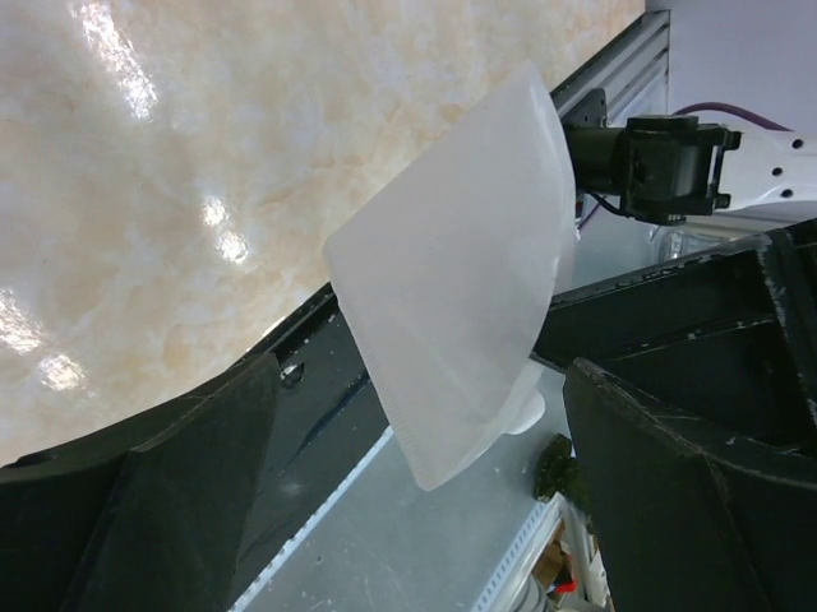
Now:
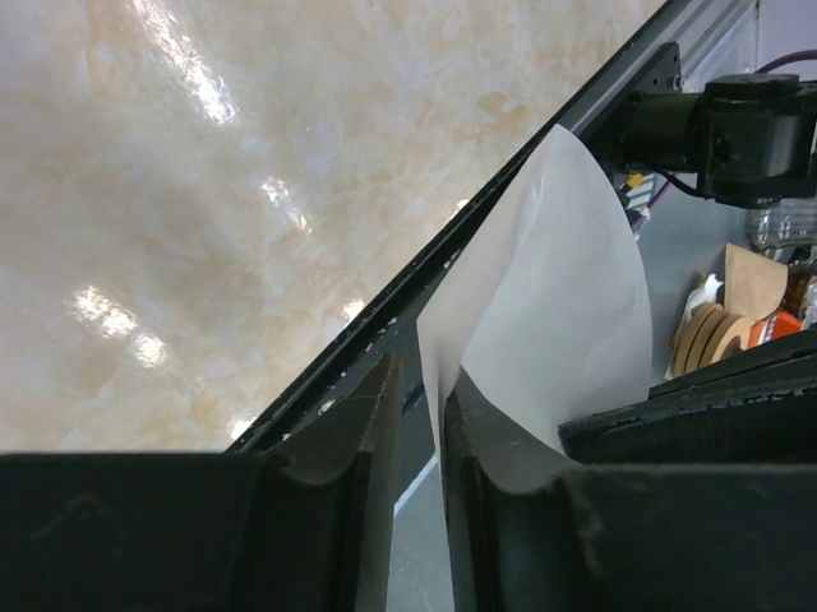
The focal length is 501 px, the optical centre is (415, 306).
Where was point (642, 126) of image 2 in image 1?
[575, 152]
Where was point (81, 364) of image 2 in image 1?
[66, 289]
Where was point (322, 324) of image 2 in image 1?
[291, 288]
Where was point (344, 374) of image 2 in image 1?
[307, 341]
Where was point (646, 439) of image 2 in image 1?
moved
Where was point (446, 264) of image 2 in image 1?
hidden
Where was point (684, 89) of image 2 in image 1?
[610, 127]
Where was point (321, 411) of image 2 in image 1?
[283, 374]
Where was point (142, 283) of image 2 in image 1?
[133, 220]
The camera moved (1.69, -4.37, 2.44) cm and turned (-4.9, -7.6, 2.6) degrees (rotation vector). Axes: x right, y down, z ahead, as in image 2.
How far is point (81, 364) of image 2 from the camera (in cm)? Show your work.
Match in image 1: (66, 289)
Lens distortion: small
With the camera's turn undone = (66, 289) rotated by (4.9, 7.6, -2.6) degrees = (154, 262)
Shift in y = 262 - 364 = -102 px
Pixels from centre = 262 - 306 = -44 px
Depth = (focal length × move down - pixels from centre × move ahead) / shift = (501 × (-4.37) - (-44) × 2.44) / (-102) = (-2189.37 - (-107.36)) / (-102) = -2082.01 / (-102) = 20.4 cm
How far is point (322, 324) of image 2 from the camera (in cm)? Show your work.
Match in image 1: (291, 288)
Lens distortion: small
With the camera's turn undone = (291, 288) rotated by (4.9, 7.6, -2.6) degrees = (358, 250)
Shift in y = 250 - 324 = -74 px
Pixels from centre = 250 - 306 = -56 px
Depth = (focal length × move down - pixels from centre × move ahead) / shift = (501 × (-4.37) - (-56) × 2.44) / (-74) = (-2189.37 - (-136.64)) / (-74) = -2052.73 / (-74) = 27.7 cm
